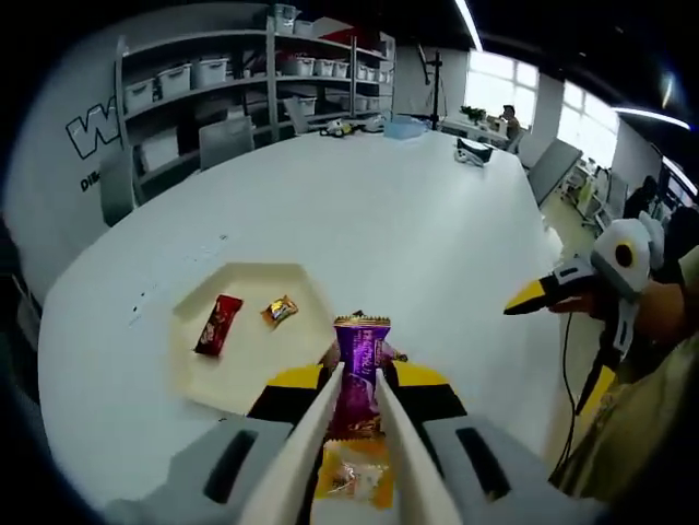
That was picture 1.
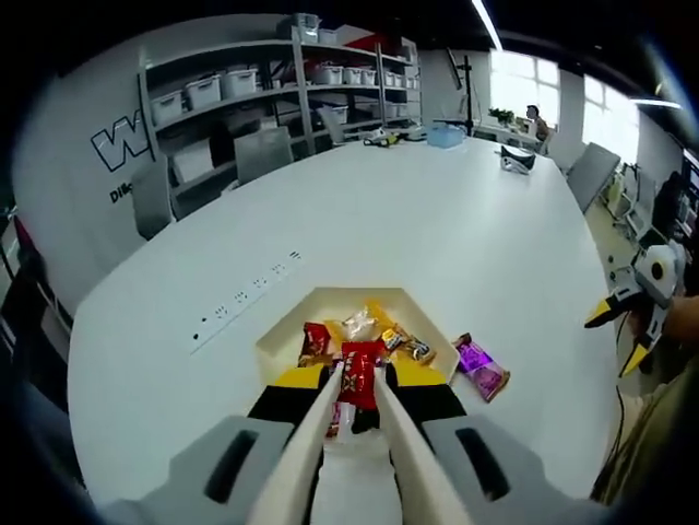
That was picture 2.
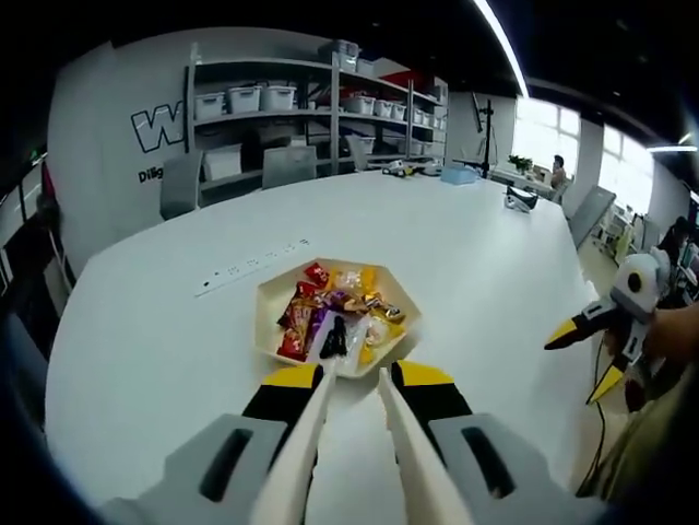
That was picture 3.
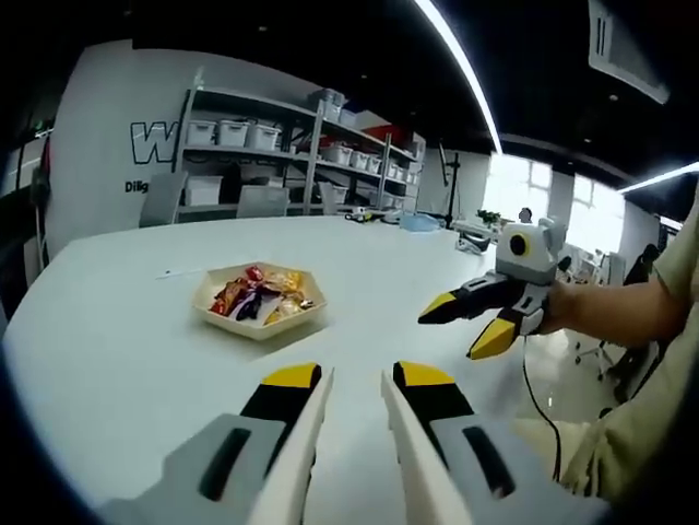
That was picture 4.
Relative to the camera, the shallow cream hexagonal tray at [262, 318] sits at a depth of 27 cm.
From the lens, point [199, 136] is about 150 cm away.
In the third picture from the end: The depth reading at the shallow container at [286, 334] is 27 cm.
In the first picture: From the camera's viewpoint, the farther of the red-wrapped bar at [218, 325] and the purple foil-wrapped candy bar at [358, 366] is the red-wrapped bar.
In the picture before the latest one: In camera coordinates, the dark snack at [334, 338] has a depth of 23 cm.
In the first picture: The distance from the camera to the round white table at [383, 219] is 45 cm.
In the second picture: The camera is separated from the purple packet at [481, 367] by 20 cm.
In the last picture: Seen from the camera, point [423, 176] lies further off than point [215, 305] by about 481 cm.
